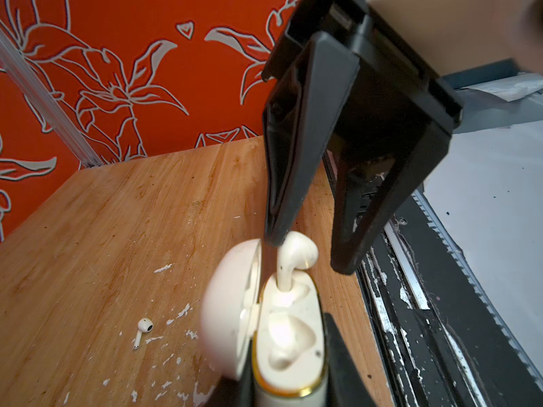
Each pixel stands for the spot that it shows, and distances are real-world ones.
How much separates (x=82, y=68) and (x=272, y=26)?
1.677 ft

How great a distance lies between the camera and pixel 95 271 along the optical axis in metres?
0.406

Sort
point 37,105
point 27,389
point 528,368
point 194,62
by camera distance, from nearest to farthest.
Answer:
point 528,368
point 27,389
point 194,62
point 37,105

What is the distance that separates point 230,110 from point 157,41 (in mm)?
229

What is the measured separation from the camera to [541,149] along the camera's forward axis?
1.222 ft

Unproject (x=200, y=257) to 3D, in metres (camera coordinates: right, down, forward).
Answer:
(-0.112, 0.081, 0.377)

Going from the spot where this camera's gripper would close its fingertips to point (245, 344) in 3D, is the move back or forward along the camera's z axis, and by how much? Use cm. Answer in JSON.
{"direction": "back", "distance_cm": 2.9}

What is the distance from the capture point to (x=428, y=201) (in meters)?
0.353

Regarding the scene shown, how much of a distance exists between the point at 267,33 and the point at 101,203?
552 mm

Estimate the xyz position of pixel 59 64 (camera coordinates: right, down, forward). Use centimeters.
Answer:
(-54.8, -34.0, 62.3)

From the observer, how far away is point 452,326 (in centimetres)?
23.4

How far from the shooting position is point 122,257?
0.417m

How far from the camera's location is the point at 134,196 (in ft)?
1.804

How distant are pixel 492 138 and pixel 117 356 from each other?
27.71 inches

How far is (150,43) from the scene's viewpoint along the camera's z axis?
0.588 meters

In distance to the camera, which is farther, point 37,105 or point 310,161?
point 37,105

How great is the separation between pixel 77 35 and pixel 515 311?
0.952 m

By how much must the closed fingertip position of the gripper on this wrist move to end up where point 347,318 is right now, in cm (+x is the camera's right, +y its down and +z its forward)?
(8.2, 7.7, 16.6)

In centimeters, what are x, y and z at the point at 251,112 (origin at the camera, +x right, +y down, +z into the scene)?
(-5.6, -26.0, 69.0)

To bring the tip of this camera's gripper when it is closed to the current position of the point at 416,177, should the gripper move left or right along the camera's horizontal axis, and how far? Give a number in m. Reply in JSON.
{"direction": "right", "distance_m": 0.071}

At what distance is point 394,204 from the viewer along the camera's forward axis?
11.9 cm

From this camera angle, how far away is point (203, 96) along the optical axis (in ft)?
2.177

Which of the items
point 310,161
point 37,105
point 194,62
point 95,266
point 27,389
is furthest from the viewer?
point 37,105

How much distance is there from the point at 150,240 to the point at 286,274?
414 mm

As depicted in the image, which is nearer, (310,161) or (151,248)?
(310,161)

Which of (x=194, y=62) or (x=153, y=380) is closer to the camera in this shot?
(x=153, y=380)

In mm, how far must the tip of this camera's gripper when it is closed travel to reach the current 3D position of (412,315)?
228
